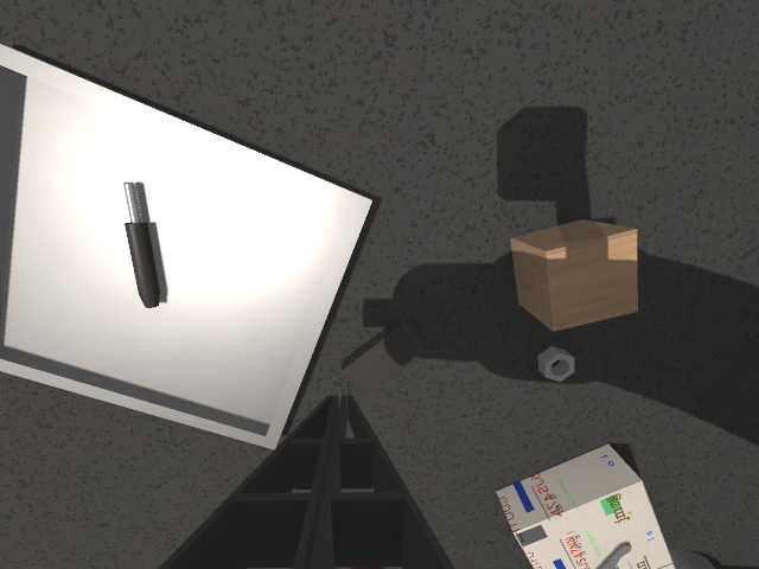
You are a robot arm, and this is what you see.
Follow the gripper's pointing line: does it get within 5 centimetres of the cube near (576, 273)? Yes or no?
no
Is the separation between the surface at (237, 307) and the tool tip below 22 centimetres? Yes or no?
yes
Distance and direction, both horizontal and vertical, from the gripper's aim to the tray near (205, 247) (centimeters)?
left 7.2 centimetres, up 3.2 centimetres
Operator question: is the plug to the gripper's left in this view? Yes or no?
yes
Teleop check — nudging the hand 10 centimetres forward, would it still be short of the tray? Yes or no?
no
how much to nudge the hand left or right for the box near (585, 515)
[centimeters]
right 13.1 centimetres
